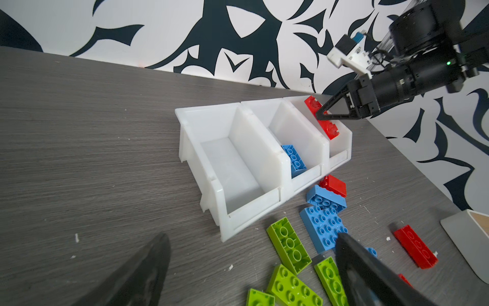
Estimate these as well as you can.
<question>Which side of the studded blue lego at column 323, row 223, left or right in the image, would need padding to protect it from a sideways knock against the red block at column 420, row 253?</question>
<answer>right</answer>
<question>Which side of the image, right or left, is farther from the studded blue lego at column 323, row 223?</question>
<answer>left</answer>
